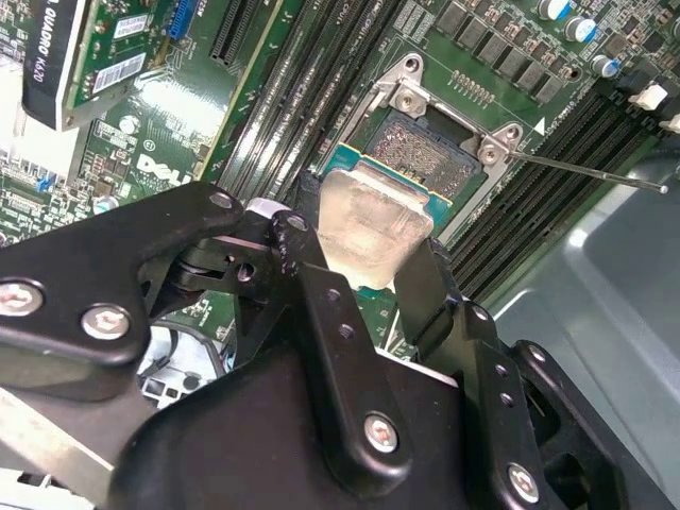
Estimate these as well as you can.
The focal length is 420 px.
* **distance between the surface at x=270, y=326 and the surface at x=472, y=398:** 2 in
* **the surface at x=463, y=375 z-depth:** 4 in
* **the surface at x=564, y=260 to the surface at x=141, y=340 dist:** 8 in
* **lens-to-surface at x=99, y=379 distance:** 2 in
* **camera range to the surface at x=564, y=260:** 9 in
